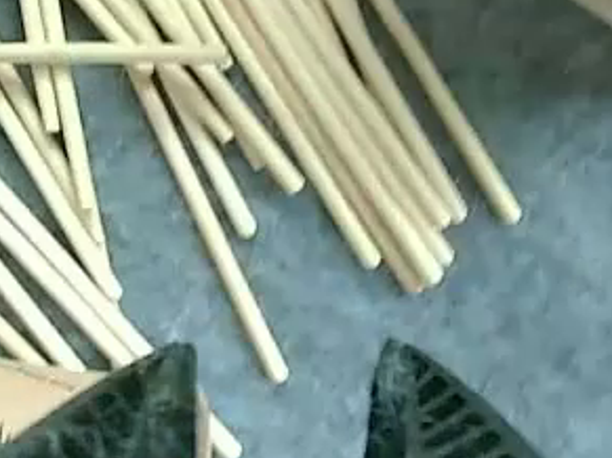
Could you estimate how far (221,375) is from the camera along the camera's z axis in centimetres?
28.2

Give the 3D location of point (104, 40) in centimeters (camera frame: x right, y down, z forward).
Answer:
(-6.3, -5.9, 29.1)

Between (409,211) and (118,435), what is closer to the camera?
(118,435)

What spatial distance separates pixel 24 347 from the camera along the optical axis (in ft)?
0.916

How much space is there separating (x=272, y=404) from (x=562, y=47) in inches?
5.46

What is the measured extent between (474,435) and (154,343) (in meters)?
0.184

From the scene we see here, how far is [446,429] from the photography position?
0.365ft

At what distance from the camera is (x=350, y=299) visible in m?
0.284

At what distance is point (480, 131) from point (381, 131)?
0.032m

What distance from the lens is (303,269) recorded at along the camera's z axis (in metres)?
0.284

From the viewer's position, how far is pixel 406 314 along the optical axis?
0.284 meters

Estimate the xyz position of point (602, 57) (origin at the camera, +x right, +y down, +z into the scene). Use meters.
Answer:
(0.089, -0.052, 0.290)

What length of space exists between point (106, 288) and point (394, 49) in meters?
0.114

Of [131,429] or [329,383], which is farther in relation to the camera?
[329,383]

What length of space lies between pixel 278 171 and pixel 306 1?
0.178ft

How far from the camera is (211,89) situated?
28.3 cm

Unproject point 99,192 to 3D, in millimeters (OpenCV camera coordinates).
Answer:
(-63, -11, 285)

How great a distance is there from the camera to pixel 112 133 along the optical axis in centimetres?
28.7

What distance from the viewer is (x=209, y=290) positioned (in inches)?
11.16

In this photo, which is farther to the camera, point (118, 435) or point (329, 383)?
point (329, 383)

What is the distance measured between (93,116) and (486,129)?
0.120 metres
